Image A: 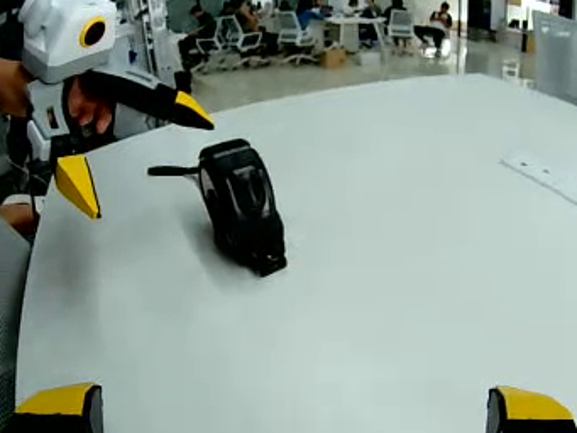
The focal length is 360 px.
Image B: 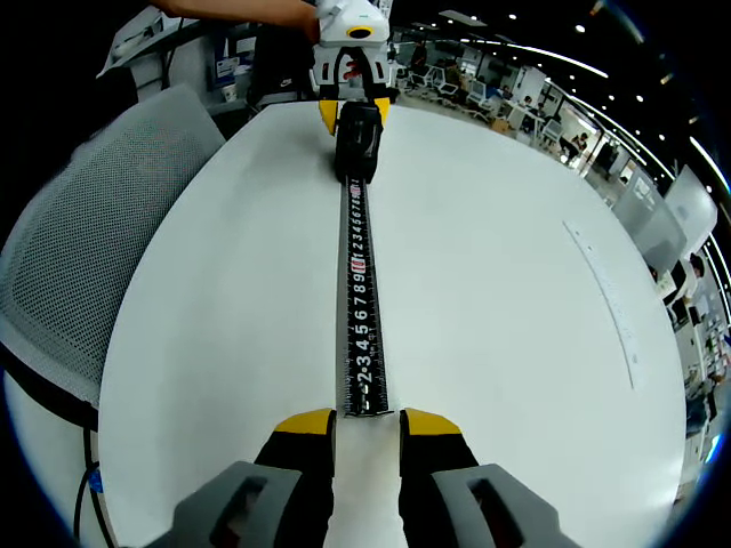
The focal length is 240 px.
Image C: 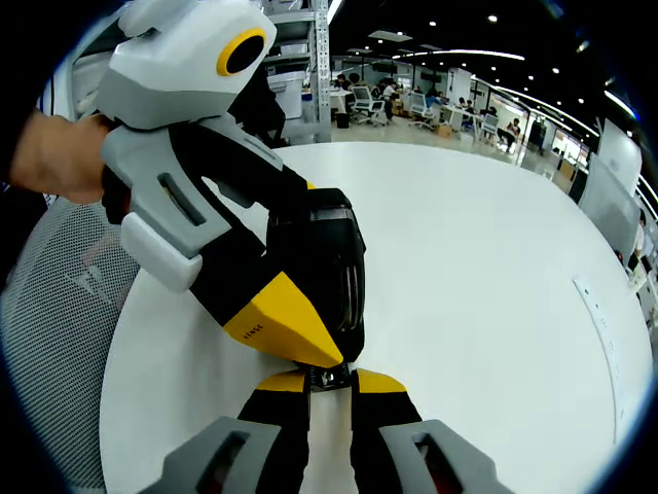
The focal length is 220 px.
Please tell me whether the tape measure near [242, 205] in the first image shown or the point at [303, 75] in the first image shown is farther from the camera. the point at [303, 75] in the first image shown
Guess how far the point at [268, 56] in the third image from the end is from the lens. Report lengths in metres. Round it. 4.78m
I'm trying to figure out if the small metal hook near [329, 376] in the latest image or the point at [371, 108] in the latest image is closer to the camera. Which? the small metal hook near [329, 376] in the latest image
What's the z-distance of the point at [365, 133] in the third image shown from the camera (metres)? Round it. 3.16m
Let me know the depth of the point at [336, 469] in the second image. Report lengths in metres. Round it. 0.11m
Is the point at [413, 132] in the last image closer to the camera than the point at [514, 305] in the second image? no
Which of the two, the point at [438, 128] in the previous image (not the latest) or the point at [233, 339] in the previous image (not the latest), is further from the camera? the point at [438, 128] in the previous image (not the latest)
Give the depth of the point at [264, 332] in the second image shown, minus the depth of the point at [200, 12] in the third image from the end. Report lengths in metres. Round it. -4.59m
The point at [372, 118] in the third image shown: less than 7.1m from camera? yes
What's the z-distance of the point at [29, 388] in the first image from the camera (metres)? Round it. 0.18m
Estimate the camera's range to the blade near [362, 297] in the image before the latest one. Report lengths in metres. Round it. 0.16m
